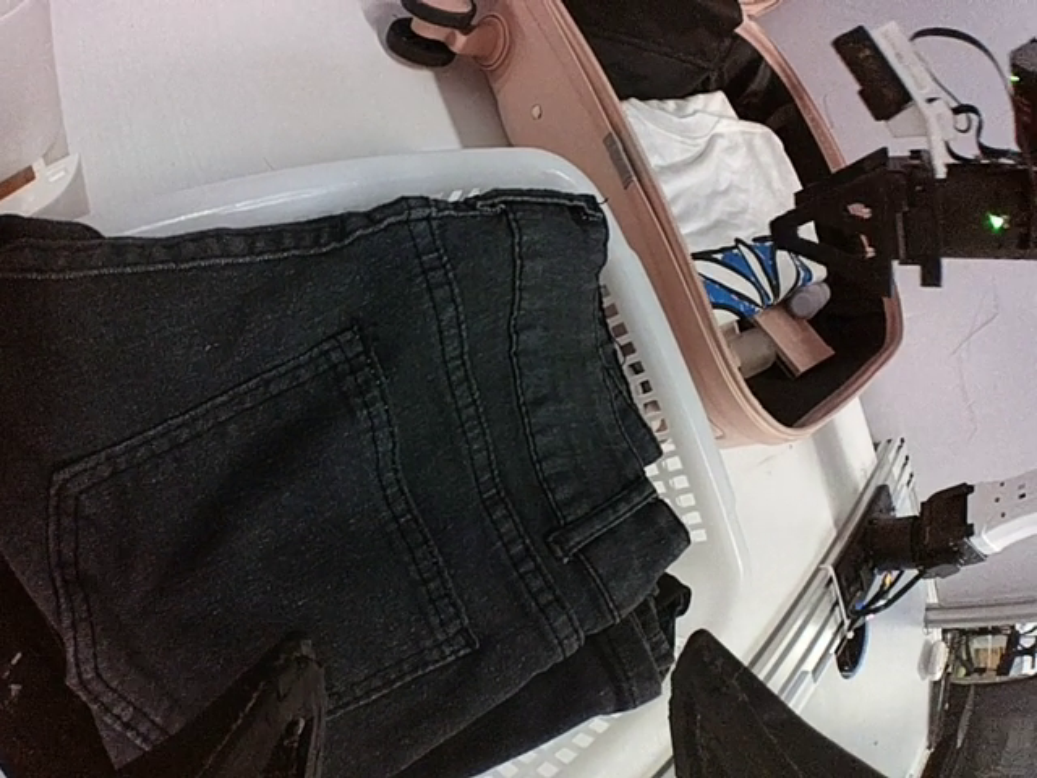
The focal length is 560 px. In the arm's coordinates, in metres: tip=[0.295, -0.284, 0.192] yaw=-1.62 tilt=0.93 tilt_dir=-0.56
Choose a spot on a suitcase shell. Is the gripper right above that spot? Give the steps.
Suitcase shell: at (559, 106)
Going straight down, the gripper lands at: (350, 617)
Error right in the image ≈ 0.100 m
Error up in the image ≈ 0.278 m
Image right, in the arm's axes = (cos(yaw), sin(yaw)) = (cos(-1.62), sin(-1.62)) = (-0.049, -0.999)
Image up, in the arm's axes = (-sin(yaw), cos(yaw)) = (0.999, -0.049)
Move = error right * image right + error up * image up = 0.100 * (-0.049, -0.999) + 0.278 * (0.999, -0.049) = (0.273, -0.114) m
Goal = tip + move = (0.295, -0.284) + (0.273, -0.114) = (0.568, -0.398) m
Length of the move = sqrt(0.273^2 + (-0.114)^2) = 0.296 m
Lined up (within 0.02 m)? 0.296 >= 0.02, so no
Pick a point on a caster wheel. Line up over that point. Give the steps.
Caster wheel: at (426, 52)
Going straight down, the gripper lands at: (350, 617)
Error right in the image ≈ 0.033 m
Error up in the image ≈ 0.352 m
Image right, in the arm's axes = (cos(yaw), sin(yaw)) = (cos(-1.62), sin(-1.62)) = (-0.049, -0.999)
Image up, in the arm's axes = (-sin(yaw), cos(yaw)) = (0.999, -0.049)
Move = error right * image right + error up * image up = 0.033 * (-0.049, -0.999) + 0.352 * (0.999, -0.049) = (0.350, -0.050) m
Goal = tip + move = (0.295, -0.284) + (0.350, -0.050) = (0.645, -0.334) m
Length of the move = sqrt(0.350^2 + (-0.050)^2) = 0.354 m
Lined up to begin with (within 0.02 m)? 0.354 >= 0.02, so no
